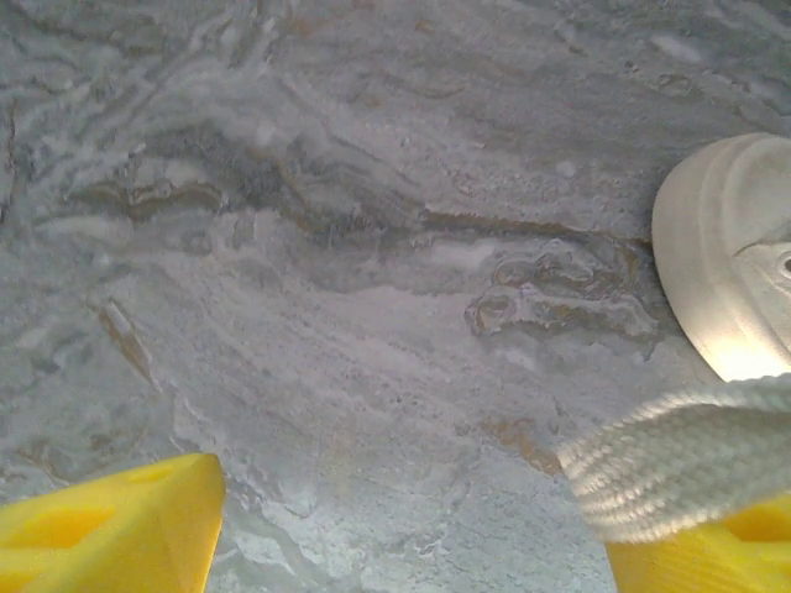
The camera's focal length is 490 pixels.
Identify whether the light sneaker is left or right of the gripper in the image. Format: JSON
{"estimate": "right"}
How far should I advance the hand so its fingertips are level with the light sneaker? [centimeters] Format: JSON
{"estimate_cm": 16.1}
